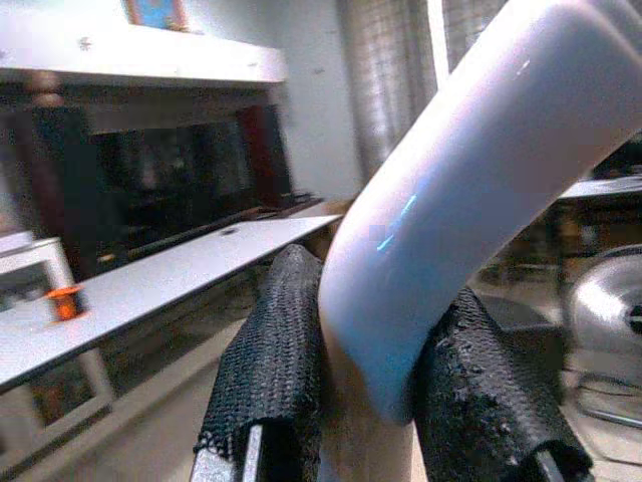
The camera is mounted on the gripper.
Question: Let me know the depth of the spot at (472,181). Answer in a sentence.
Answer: I'd say 6.0 cm.

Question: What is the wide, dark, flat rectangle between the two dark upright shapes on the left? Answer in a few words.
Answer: Probably a television

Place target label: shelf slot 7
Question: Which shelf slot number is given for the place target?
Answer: The place target is shelf slot 7.

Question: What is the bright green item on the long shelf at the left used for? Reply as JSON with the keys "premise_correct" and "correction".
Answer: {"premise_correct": false, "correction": "The bright item on the long shelf at the left is orange, not green, and its use isn't clear."}

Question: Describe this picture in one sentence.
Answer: Two dark, textured gripper fingers hold a glossy, bent white tube-like object in a room with a long pale shelf on the left and curtains in the background.

